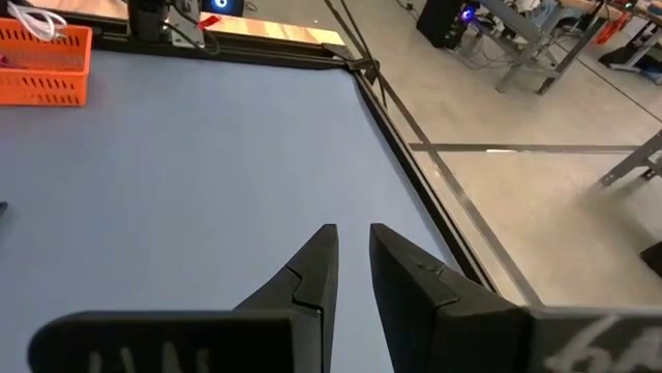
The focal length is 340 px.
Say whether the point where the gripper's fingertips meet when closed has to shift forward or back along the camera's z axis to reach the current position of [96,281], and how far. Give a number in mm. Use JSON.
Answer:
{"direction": "forward", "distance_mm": 187}

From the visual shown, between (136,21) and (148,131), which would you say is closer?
(148,131)

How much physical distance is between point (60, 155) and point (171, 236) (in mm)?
164

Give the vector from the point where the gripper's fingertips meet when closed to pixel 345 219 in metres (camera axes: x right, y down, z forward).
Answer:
(0.010, 0.027, 0.315)

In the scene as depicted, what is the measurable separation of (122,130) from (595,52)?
18.989 ft

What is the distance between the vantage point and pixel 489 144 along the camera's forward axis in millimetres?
2246

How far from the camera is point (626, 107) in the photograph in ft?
11.423

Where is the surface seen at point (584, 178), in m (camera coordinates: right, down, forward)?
(1.769, -0.028, 2.296)

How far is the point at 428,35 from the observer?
10.492 feet

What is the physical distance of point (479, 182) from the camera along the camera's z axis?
6.340 feet

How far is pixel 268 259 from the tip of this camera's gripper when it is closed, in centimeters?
26.7

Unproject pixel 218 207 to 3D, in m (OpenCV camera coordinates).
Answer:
(-0.127, 0.028, 0.384)

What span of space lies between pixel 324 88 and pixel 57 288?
476 mm

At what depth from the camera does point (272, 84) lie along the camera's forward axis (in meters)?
0.578

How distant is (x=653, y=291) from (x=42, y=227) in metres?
2.459

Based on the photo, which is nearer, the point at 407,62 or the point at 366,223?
the point at 366,223

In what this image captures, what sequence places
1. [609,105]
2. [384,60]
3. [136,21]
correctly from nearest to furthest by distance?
[136,21], [384,60], [609,105]

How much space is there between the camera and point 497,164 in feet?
6.934

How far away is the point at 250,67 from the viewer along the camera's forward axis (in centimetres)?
59.3

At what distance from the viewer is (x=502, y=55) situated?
3.265 meters

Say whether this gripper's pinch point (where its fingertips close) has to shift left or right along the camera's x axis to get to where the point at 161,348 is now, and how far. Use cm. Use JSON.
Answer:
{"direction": "left", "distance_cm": 2.7}

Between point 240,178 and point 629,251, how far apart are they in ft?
7.798

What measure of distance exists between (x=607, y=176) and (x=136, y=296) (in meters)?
2.970

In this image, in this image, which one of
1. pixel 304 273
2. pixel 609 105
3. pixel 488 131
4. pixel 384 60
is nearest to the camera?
pixel 304 273

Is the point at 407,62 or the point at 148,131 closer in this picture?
the point at 148,131

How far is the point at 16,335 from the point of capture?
25.6 cm

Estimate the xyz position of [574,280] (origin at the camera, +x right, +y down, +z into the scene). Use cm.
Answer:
(120.3, 47.8, 162.7)
